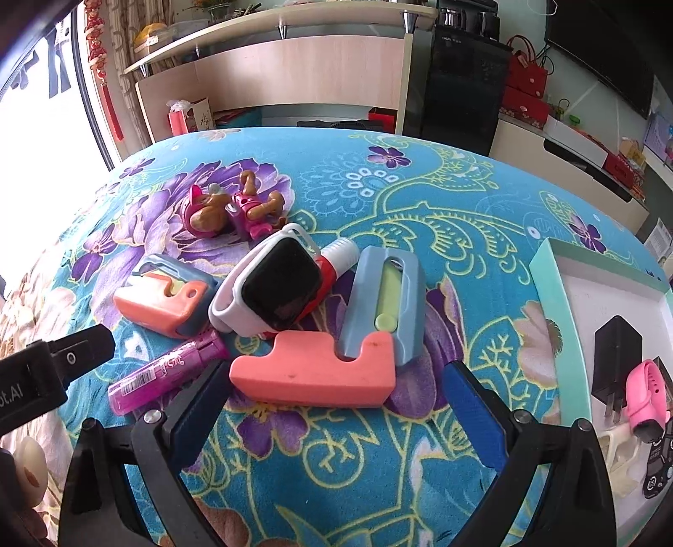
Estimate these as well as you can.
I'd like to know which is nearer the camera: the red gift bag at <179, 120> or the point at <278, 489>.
point at <278, 489>

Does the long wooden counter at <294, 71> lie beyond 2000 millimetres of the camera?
no

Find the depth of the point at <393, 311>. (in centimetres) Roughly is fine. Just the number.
12

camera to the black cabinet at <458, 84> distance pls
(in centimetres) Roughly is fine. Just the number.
71

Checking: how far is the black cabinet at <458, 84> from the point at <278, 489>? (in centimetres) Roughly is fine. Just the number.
122

